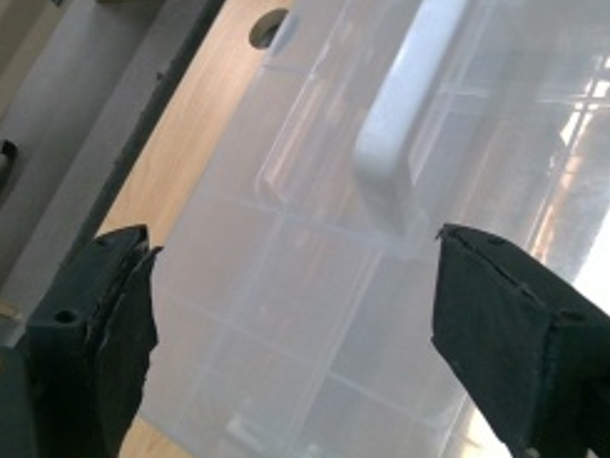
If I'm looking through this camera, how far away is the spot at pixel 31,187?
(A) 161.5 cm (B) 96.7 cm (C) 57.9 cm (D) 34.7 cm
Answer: (A)
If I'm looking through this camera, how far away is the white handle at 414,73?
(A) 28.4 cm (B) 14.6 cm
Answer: (B)
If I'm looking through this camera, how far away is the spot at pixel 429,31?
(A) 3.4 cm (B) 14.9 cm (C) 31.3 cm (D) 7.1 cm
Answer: (B)
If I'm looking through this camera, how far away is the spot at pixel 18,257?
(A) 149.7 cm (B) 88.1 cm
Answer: (A)
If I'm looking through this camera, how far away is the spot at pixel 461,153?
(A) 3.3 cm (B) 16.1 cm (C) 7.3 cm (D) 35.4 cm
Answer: (D)
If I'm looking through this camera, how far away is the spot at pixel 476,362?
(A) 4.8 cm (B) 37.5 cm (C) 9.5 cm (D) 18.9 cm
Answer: (C)
